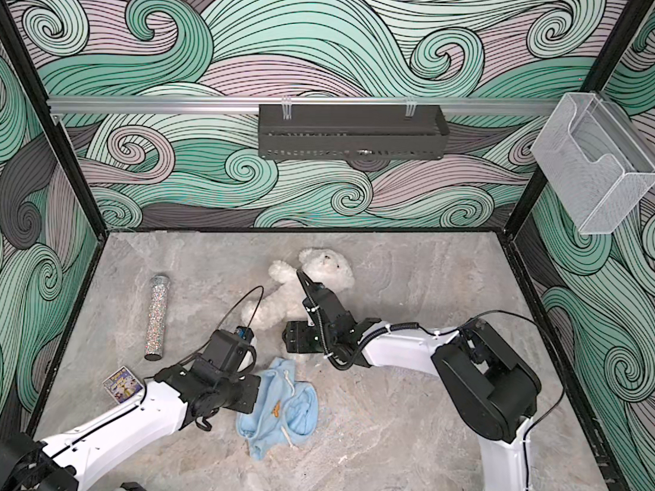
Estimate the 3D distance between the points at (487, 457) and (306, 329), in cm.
39.9
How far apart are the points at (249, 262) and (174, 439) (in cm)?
47.7
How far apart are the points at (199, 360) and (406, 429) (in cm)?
46.2
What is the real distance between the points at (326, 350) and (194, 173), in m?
0.635
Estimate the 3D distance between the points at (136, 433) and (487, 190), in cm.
106.9
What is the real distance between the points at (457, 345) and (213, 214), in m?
0.835
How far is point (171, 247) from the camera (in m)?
1.209
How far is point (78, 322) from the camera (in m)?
1.039
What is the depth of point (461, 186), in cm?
116.5
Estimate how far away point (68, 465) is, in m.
0.437
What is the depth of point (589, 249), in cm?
96.5
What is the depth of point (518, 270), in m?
1.200
